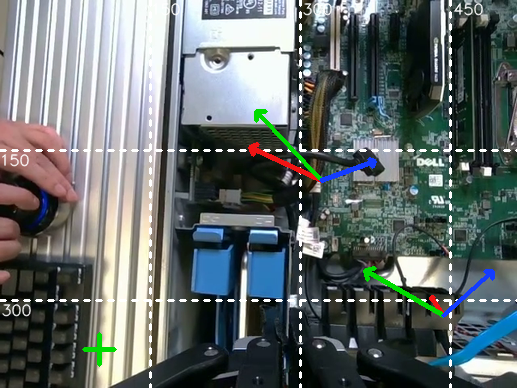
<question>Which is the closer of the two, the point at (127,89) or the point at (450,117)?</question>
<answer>The point at (450,117).</answer>
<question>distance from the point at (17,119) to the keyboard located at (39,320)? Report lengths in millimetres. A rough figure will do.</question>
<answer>239 millimetres.</answer>
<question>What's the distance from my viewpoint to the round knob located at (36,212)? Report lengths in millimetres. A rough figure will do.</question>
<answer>336 millimetres.</answer>
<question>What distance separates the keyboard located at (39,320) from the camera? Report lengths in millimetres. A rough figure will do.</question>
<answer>322 millimetres.</answer>
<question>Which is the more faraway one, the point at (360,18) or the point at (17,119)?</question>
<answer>The point at (17,119).</answer>
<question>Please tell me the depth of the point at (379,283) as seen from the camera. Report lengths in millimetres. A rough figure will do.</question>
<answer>326 millimetres.</answer>
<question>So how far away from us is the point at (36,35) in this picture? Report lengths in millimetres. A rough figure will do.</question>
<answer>392 millimetres.</answer>
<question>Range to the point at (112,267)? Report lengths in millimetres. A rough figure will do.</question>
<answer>360 millimetres.</answer>
